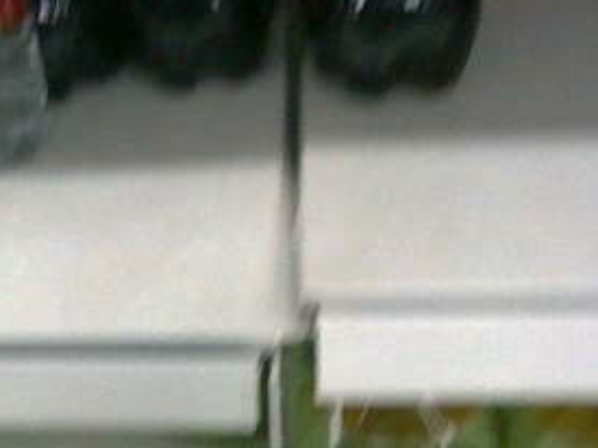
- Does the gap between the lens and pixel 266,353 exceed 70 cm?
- no
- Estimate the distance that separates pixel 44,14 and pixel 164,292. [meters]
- Straight line: 0.177 m.
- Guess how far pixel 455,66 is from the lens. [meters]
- The camera is 0.414 m from pixel 455,66.
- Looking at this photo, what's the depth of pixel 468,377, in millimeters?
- It's about 291 mm away.
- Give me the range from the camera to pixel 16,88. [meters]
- 0.381 m.
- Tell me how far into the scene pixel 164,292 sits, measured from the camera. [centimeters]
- Depth: 32.0 cm.
